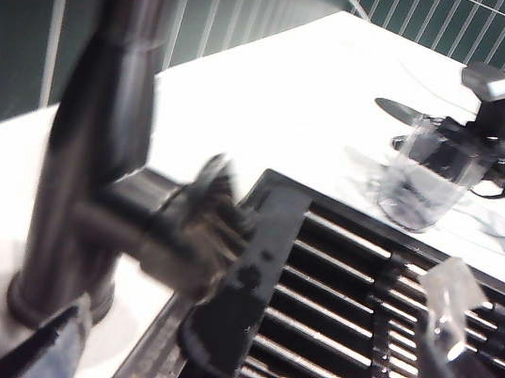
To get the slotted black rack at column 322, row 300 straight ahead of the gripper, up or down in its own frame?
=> down
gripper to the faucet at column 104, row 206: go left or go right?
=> left
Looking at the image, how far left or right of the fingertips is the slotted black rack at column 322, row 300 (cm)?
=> right: 3.9
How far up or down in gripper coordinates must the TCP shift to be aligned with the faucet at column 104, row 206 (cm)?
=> down: 2.0
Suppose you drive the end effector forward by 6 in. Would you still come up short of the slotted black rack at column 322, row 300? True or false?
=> true
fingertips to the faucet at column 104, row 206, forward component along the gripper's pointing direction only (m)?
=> 0.072
